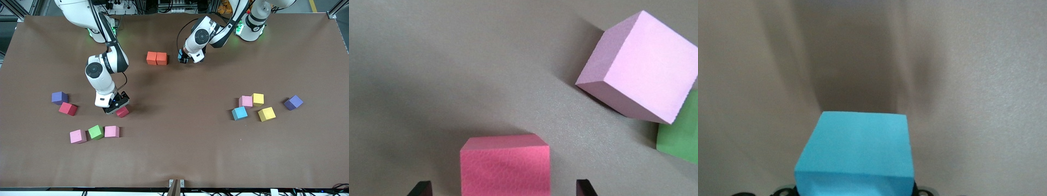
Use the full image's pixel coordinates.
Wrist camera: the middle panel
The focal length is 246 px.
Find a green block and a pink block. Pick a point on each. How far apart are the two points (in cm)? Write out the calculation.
Green block: at (697, 131), depth ≈ 19.1 cm
Pink block: at (643, 65), depth ≈ 17.3 cm
Difference in the image plane ≈ 7.2 cm
Depth difference = 19.1 - 17.3 = 1.8 cm
Total distance = sqrt(difference in the image plane^2 + depth difference^2) = sqrt(7.2^2 + 1.8^2) = 7.4 cm
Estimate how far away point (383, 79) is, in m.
0.212
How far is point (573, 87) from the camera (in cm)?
23.0
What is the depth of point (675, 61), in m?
0.175
